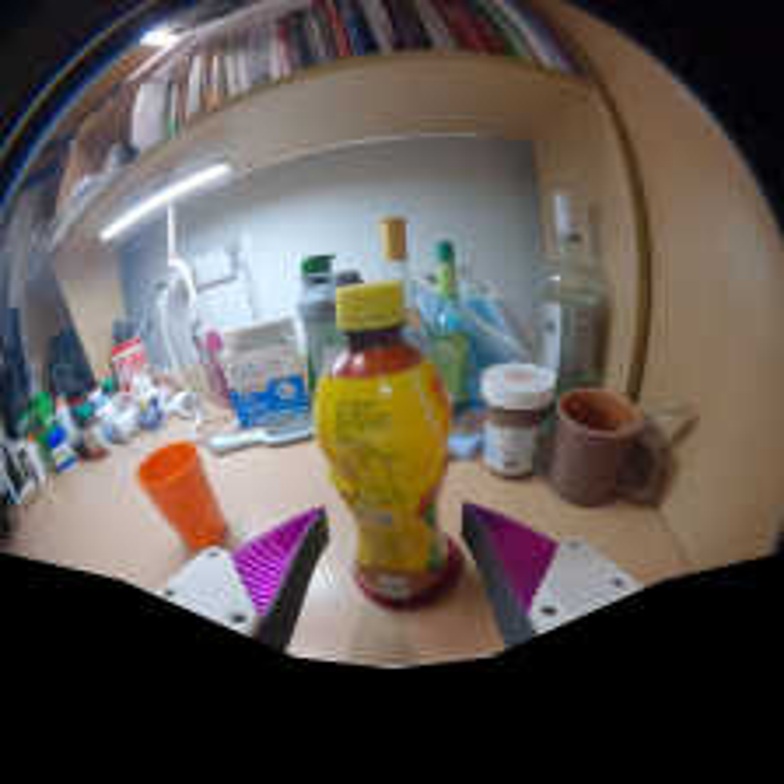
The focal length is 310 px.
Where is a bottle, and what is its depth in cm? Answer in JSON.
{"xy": [383, 418], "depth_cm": 12.4}
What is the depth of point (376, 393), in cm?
12.5
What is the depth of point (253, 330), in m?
0.425
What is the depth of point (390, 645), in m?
0.158
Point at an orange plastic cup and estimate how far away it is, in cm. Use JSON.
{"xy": [197, 509], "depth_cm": 22.7}
